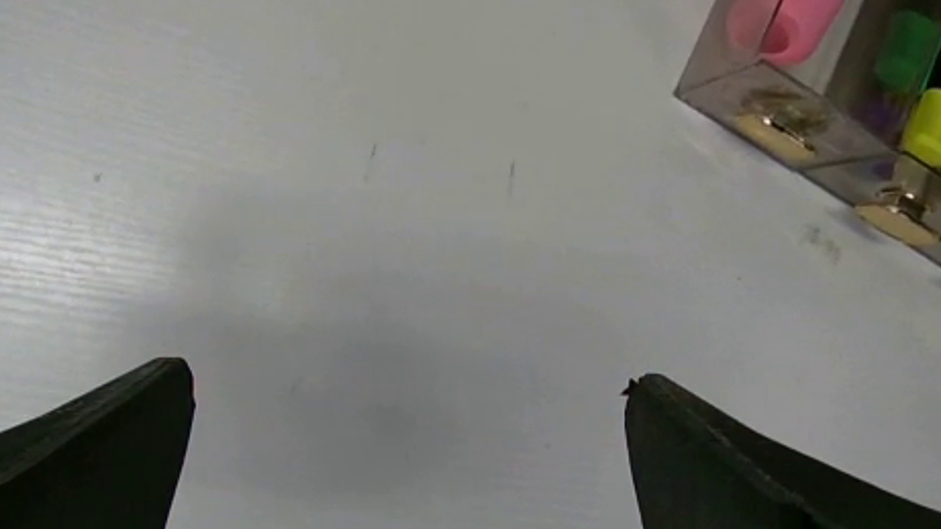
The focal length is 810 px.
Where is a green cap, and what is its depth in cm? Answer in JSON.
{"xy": [915, 35], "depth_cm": 38.3}
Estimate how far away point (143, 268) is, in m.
0.320
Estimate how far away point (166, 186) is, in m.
0.322
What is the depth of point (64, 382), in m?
0.313
